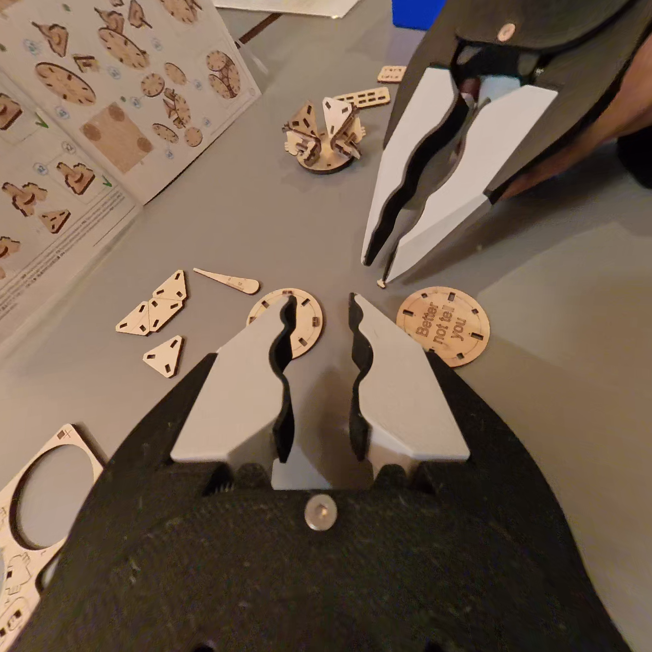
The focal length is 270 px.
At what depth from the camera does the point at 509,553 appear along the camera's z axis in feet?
0.149

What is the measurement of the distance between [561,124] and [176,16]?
0.319 m

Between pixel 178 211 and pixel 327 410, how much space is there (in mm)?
223

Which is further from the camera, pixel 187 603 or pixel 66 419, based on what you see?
pixel 66 419

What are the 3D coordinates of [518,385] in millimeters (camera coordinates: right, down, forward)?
(104, 32, 148)

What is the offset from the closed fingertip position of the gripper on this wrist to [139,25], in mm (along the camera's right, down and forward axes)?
(-152, -229, 69)

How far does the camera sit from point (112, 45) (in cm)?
21.4

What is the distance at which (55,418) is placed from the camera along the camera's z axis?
0.605 ft

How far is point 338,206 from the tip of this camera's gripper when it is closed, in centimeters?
10.7

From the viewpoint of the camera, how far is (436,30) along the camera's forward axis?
5.35 inches

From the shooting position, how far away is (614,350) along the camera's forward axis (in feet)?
0.483

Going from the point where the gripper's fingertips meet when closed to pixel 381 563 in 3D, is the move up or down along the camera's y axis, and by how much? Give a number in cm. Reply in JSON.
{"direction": "down", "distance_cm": 5.3}

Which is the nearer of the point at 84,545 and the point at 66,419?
the point at 84,545

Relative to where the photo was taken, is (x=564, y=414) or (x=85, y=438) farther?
(x=85, y=438)

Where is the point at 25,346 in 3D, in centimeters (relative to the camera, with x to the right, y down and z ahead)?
(-23.5, 1.6, 21.3)

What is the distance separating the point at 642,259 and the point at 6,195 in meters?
0.418

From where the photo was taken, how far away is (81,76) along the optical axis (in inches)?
8.13

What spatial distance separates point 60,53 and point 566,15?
0.306 meters

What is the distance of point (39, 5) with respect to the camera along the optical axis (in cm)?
18.4

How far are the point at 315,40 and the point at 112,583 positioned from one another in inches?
19.04

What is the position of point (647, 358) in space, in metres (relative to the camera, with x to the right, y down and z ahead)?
(0.168, 0.017, 0.143)

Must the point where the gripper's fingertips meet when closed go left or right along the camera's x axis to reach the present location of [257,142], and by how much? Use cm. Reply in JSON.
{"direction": "left", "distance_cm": 6.8}

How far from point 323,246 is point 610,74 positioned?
154mm

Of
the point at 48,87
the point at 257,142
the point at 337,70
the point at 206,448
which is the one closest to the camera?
the point at 206,448

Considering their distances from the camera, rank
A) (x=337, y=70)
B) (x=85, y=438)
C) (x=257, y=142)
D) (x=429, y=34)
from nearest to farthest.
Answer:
(x=429, y=34) < (x=85, y=438) < (x=257, y=142) < (x=337, y=70)

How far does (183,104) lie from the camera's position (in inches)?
10.11

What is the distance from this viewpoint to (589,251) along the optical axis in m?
0.172
